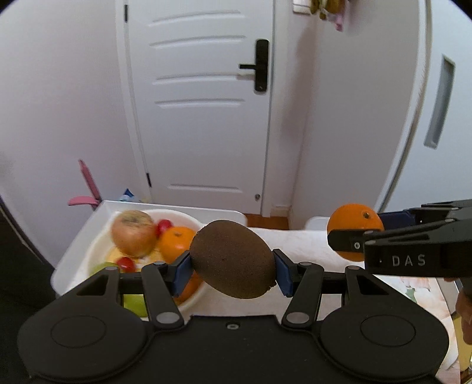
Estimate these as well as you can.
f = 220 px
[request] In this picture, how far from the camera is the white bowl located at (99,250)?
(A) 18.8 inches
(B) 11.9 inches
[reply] (B)
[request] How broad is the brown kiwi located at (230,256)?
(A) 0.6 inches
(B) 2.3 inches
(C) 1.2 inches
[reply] (B)
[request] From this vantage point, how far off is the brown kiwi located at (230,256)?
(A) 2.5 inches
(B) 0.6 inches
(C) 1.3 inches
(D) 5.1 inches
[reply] (D)
